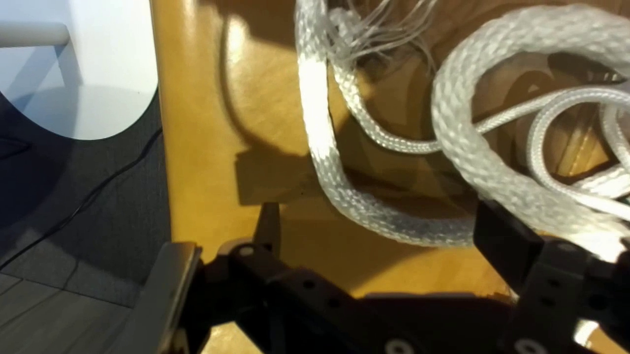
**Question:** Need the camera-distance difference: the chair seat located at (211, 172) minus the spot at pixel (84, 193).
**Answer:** -989 mm

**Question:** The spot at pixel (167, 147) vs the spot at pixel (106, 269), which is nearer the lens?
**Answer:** the spot at pixel (167, 147)

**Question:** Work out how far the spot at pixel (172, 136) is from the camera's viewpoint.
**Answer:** 203 mm

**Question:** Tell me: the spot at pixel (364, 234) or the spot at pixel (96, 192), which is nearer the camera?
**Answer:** the spot at pixel (364, 234)

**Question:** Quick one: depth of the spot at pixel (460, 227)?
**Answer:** 190 mm

